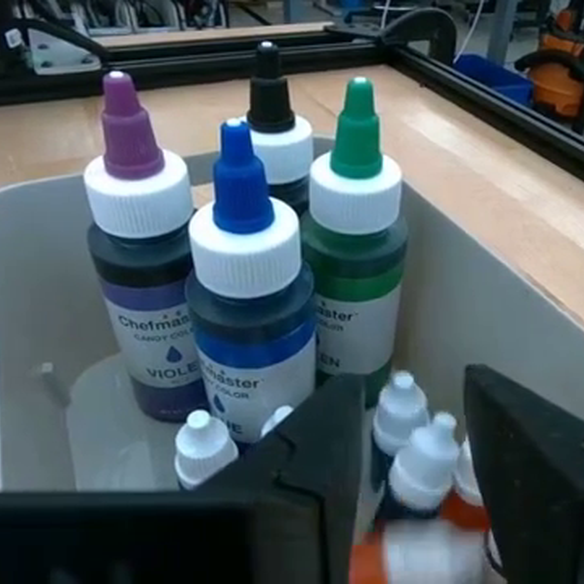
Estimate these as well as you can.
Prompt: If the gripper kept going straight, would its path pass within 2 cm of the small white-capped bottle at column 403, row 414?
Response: no

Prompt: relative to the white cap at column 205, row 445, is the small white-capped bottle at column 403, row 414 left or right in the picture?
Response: right

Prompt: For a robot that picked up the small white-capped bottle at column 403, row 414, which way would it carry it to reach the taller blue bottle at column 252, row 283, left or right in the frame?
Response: left

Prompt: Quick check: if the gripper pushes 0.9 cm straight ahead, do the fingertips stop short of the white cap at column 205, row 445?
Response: yes

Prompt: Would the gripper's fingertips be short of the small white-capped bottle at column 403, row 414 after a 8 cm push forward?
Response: no

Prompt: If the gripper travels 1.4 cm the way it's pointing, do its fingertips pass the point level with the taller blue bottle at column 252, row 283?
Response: no

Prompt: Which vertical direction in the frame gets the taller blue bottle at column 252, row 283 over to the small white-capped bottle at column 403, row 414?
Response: down

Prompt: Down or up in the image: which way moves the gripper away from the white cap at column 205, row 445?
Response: up

